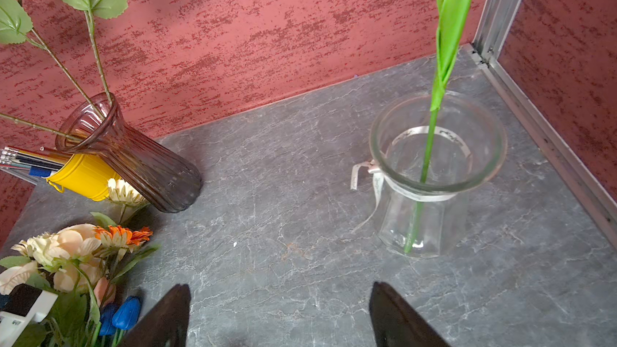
Determine the axial distance between the fingertips and the stem at pixel x=89, y=15. Tell me briefly.
26 cm.

What is the full left/right, up/down, forward/back move of the jaws toward the blue tulip at pixel x=124, y=319? Answer in a sentence.
It needs 24 cm to the left, 29 cm down and 17 cm forward.

Exercise: find the lateral displacement from the fingertips to the stem at pixel x=89, y=15. Answer in a sentence.
My estimate is 22 cm to the left.

Looking at the wrist feed, should the fingers be moved up or down to point at the stem at pixel x=89, y=15? Tell me briefly.
Up, as the camera sees it.

